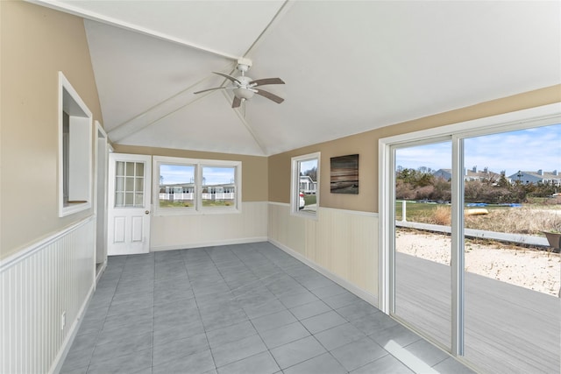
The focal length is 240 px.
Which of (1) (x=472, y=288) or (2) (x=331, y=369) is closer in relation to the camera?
(2) (x=331, y=369)

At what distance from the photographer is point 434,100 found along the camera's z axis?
2254mm

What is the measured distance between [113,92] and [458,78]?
14.0 ft

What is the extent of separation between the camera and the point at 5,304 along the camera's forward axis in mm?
1176

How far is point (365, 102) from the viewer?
2.78 meters

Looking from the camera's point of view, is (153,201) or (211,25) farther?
(153,201)

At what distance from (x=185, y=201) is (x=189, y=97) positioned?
2584mm

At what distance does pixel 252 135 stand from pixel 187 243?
295 cm

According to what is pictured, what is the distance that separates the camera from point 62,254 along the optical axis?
1.96 m

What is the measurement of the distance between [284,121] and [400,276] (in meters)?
3.16

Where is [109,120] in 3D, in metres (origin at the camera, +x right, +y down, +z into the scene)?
(-2.95, -1.15, 4.06)

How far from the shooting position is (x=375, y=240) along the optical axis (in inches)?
118

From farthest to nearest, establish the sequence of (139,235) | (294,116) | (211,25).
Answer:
(139,235) > (294,116) > (211,25)

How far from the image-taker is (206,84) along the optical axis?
3.76 metres

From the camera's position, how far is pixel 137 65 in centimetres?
303

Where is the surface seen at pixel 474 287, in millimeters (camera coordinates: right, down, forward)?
(2295, 1191, 2793)

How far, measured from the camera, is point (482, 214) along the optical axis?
209 cm

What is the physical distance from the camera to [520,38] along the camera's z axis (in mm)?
1566

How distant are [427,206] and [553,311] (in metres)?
1.41

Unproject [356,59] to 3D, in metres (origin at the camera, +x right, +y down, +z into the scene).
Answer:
(0.75, -1.25, 2.33)

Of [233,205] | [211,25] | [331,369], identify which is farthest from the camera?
[233,205]

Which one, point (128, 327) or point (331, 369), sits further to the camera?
point (128, 327)

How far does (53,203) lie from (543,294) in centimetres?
420
